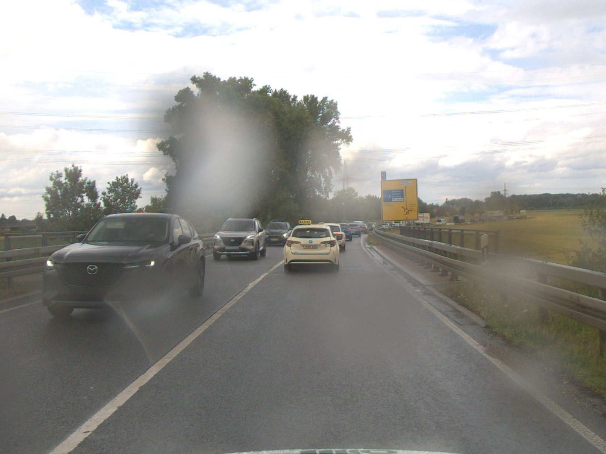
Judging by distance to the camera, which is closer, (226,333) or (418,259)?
(226,333)

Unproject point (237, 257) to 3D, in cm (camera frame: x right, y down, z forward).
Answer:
(-286, 128, 2680)

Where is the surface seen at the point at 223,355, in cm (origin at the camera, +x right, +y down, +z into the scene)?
(-94, 144, 721)

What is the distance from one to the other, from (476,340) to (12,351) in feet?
19.2

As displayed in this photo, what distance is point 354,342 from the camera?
804 cm

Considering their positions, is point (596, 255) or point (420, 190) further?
point (420, 190)

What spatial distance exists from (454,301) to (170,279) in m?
5.60

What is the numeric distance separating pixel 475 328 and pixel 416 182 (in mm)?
60628

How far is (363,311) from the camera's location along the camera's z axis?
10587 mm

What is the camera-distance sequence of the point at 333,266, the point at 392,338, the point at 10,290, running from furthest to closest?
the point at 333,266 → the point at 10,290 → the point at 392,338

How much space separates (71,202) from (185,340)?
5851 centimetres

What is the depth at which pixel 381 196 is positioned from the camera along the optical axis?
2702 inches

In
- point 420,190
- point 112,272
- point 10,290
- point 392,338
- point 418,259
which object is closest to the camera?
point 392,338

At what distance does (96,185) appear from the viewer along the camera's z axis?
6476cm

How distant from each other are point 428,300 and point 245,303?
358 cm

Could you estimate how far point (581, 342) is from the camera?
7.68m

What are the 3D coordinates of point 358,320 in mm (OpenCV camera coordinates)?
(883, 1422, 9731)

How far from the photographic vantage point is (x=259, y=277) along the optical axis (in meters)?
17.2

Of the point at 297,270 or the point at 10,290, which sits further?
the point at 297,270

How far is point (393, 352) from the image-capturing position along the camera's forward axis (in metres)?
7.43

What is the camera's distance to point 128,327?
1001 cm

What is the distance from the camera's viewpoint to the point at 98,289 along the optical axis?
32.4ft

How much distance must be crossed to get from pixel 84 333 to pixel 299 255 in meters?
10.3
